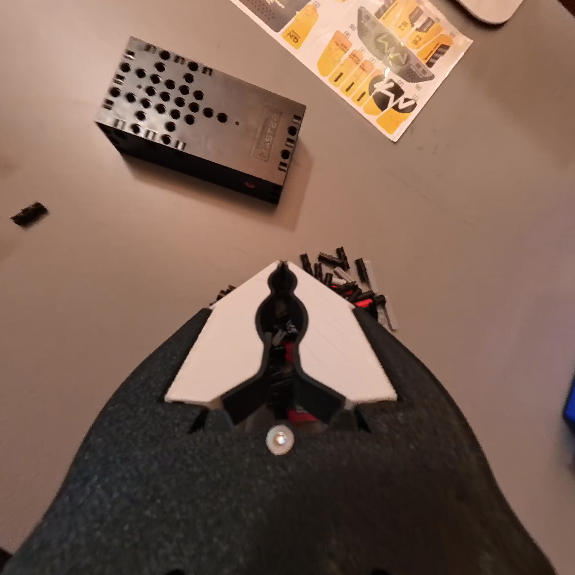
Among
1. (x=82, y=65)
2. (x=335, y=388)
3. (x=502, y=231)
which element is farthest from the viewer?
(x=502, y=231)

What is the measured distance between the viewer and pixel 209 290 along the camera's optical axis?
5.96 inches

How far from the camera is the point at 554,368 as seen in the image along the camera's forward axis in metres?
0.187

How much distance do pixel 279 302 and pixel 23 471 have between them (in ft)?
0.527

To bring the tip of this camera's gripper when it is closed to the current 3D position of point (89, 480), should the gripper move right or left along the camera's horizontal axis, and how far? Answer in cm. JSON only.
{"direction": "left", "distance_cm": 4.0}

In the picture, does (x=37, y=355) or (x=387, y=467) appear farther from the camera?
(x=37, y=355)

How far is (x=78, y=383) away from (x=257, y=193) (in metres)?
0.151

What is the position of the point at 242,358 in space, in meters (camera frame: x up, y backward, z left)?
(-0.022, -0.075, 0.014)

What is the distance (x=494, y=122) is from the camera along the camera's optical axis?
0.668 feet

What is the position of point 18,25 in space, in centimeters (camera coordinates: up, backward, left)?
(16.1, -14.8, 16.5)

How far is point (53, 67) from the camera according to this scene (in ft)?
0.489

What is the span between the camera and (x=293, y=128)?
0.480 feet

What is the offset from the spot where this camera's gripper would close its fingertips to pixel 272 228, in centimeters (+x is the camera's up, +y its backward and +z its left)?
(2.5, -1.0, 1.0)

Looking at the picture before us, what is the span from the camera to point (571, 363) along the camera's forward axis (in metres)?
0.190

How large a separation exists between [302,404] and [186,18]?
0.830ft

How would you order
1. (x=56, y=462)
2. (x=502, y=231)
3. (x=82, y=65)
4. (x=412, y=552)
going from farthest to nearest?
(x=502, y=231), (x=82, y=65), (x=56, y=462), (x=412, y=552)

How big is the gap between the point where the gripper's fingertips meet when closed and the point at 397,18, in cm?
23.0

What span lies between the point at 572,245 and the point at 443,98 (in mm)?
164

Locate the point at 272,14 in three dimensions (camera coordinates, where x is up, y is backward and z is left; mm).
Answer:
(202, -179, 11)

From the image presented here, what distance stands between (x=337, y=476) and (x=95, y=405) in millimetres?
149

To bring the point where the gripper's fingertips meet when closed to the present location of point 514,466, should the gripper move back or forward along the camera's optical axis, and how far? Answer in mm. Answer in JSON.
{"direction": "forward", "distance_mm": 19}

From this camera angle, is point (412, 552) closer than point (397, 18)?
Yes

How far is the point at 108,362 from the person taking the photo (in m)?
0.138

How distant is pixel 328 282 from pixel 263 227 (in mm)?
57

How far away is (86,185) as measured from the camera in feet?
0.478

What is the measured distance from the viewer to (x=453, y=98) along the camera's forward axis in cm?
19.9

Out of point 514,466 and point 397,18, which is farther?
point 397,18
